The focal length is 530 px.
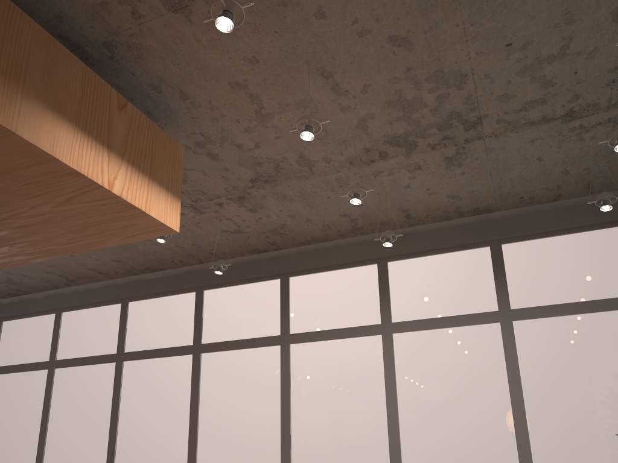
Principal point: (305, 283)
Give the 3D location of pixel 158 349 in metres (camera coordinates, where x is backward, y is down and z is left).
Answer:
(-5.78, 0.72, 1.59)

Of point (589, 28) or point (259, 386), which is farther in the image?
point (259, 386)

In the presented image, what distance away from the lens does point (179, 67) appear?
9.65 feet

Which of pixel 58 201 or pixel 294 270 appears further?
pixel 294 270

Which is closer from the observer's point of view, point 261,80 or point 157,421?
point 261,80

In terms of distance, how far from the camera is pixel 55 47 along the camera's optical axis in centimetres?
245

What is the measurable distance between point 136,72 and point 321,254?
2.71 metres

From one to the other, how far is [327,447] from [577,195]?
3056mm

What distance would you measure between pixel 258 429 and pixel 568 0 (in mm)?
4092

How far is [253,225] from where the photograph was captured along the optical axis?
4.94 m

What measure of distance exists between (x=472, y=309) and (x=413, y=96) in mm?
2094

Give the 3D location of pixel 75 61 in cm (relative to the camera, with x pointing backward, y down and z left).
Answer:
(-255, -106, 110)

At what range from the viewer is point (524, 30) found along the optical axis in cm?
272

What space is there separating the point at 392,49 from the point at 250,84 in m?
0.83

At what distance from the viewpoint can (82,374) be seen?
20.1 ft

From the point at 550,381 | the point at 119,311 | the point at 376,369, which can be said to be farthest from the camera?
the point at 119,311

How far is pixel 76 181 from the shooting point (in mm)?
2556

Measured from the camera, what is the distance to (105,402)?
5.87 meters

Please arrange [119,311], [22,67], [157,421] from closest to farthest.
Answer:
[22,67], [157,421], [119,311]

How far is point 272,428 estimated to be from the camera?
501cm

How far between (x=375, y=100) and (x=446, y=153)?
0.84 metres

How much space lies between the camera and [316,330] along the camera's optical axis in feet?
16.8

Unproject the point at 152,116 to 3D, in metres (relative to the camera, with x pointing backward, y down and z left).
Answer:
(-3.35, -1.05, 0.96)
